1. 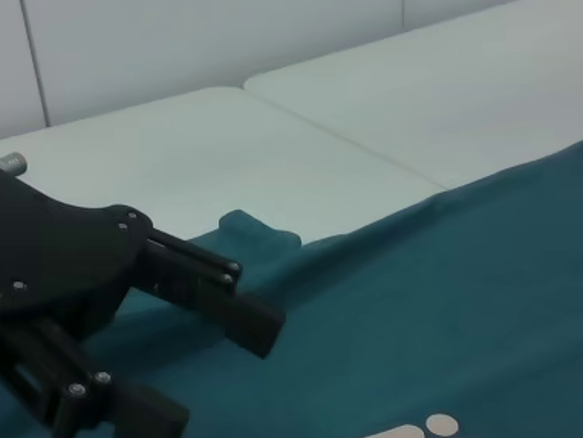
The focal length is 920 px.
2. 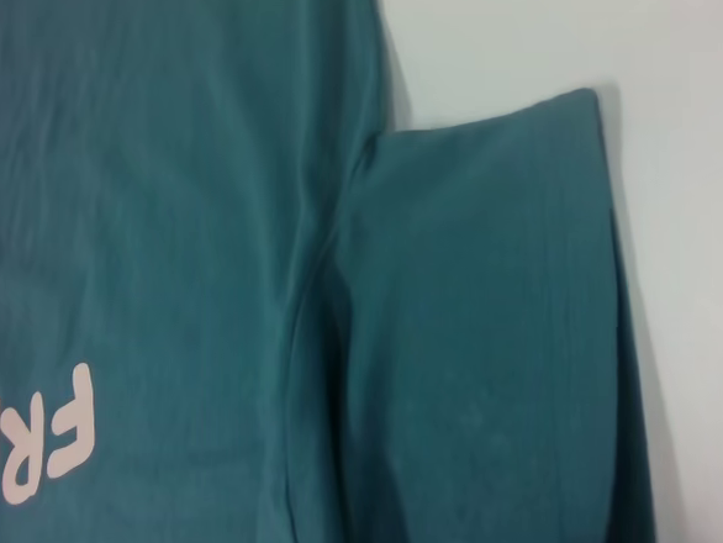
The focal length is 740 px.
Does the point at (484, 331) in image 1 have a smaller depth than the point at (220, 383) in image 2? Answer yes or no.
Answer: No.
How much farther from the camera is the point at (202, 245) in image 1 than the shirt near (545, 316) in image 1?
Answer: 9.5 cm.
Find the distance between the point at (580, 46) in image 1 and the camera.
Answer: 88.7 cm.
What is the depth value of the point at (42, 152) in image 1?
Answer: 76.0 cm.
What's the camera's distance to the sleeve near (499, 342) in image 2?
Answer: 23.2 cm.
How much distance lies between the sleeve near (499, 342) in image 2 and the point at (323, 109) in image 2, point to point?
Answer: 12.6 cm.
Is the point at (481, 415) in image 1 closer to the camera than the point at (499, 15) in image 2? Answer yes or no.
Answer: No.
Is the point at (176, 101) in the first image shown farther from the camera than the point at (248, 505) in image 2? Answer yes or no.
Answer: Yes.
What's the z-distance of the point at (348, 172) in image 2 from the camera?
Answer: 28.4 cm.
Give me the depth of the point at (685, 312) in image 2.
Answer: 20.3 cm.
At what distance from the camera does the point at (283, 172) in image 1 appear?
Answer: 68.2 cm.
